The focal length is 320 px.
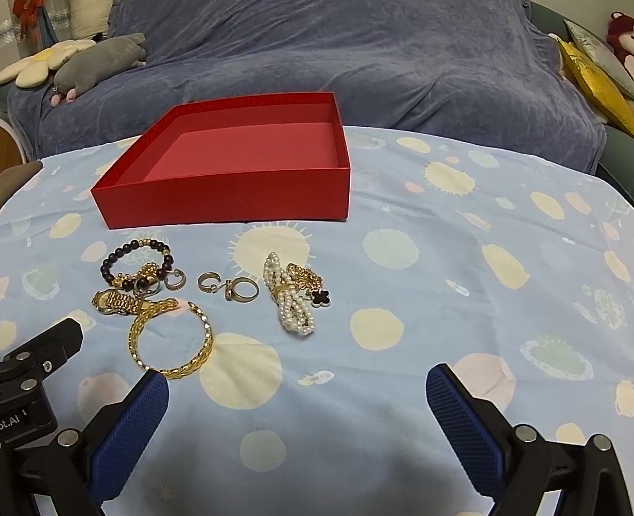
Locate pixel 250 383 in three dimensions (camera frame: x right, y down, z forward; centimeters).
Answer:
(-3.7, 7.1, 16.7)

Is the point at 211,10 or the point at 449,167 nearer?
the point at 449,167

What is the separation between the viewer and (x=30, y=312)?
0.191m

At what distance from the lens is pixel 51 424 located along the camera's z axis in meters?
0.069

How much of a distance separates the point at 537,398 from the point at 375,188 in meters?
0.237

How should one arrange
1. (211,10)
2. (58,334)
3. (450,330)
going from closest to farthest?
1. (58,334)
2. (450,330)
3. (211,10)

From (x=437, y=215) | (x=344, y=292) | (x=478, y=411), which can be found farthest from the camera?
(x=437, y=215)

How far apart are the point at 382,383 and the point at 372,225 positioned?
144 millimetres

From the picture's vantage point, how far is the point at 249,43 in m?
0.976

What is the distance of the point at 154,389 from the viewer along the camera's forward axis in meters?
0.090

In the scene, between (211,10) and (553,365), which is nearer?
(553,365)

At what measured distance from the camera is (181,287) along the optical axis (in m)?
0.218

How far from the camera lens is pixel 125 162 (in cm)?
29.6

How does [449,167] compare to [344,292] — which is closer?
[344,292]

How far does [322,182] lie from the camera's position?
0.245m

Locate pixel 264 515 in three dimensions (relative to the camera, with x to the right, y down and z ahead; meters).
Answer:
(-0.023, 0.124, 0.114)

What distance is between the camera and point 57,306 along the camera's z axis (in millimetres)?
199

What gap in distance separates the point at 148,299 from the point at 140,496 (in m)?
0.142

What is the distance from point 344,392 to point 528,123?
3.201 ft

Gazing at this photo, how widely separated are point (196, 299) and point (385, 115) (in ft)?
2.466

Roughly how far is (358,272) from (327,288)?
0.028 meters

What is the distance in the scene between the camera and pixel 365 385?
168mm

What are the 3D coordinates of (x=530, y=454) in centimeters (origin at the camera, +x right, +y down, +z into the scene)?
(5.5, 4.7, 5.4)
